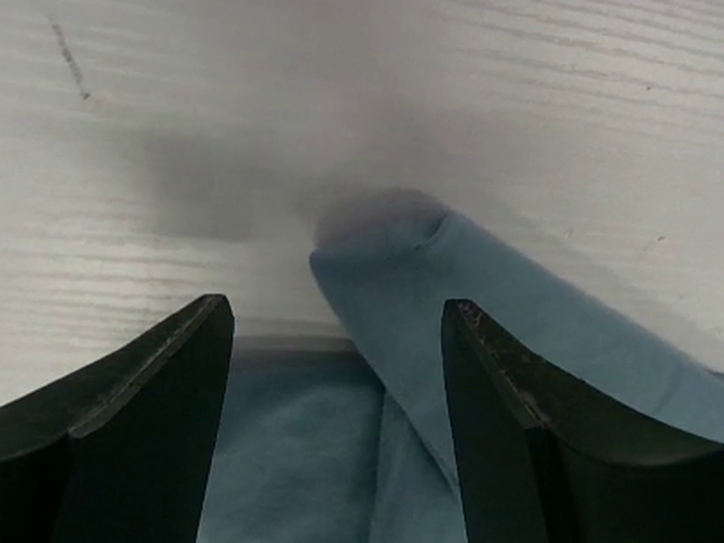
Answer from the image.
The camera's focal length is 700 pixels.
**What depth does the camera see pixel x=504, y=266 at?**
Approx. 17.7 cm

**From the camera, how far is pixel x=347, y=109?**
Approx. 15.7 cm

**Relative to the camera, is pixel x=431, y=2 nearer than pixel x=445, y=253?**
Yep

**What's the camera's distance to pixel x=397, y=125?**
Approx. 16.0 cm

